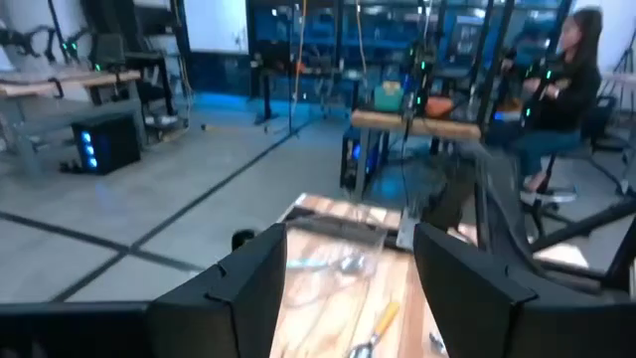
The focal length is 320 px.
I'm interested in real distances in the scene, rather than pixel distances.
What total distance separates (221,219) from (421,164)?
203.6 centimetres

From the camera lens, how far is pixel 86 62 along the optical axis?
3.296 meters

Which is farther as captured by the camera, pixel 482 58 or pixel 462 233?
pixel 482 58

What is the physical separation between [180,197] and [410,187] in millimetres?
1961

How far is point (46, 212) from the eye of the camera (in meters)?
2.380

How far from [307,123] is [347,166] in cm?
211.9

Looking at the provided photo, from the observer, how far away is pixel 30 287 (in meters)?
1.713

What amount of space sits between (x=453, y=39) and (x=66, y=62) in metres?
3.984

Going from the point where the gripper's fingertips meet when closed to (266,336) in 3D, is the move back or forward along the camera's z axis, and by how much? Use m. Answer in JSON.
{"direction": "back", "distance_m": 0.026}

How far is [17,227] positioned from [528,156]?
3569 millimetres

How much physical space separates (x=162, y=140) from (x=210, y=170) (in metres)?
1.113

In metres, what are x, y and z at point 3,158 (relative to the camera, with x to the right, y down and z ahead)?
(-2.756, -0.205, 2.767)

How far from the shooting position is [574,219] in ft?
8.519

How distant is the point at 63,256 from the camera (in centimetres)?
195.3

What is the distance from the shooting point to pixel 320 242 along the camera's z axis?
0.798 meters

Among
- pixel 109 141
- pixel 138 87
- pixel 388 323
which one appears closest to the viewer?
pixel 388 323

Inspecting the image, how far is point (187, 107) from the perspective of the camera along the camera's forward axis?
4.946 metres

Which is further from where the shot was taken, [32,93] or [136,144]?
[136,144]

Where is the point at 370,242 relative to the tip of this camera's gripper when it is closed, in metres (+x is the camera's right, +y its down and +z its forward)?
(0.109, 0.126, 0.673)

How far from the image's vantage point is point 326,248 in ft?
2.540

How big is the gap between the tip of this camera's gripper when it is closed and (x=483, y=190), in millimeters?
324

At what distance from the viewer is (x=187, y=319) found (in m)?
0.044

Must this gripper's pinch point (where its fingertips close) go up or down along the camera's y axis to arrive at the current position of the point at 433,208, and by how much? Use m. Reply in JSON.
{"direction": "down", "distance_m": 0.036}

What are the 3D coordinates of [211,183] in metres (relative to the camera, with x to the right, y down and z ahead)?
(-0.994, 0.011, 2.907)

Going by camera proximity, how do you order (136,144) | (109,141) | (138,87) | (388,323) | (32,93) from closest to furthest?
(388,323)
(32,93)
(109,141)
(136,144)
(138,87)

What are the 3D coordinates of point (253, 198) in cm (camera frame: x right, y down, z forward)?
(-56.5, 13.5, 270.6)

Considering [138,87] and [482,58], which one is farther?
[138,87]
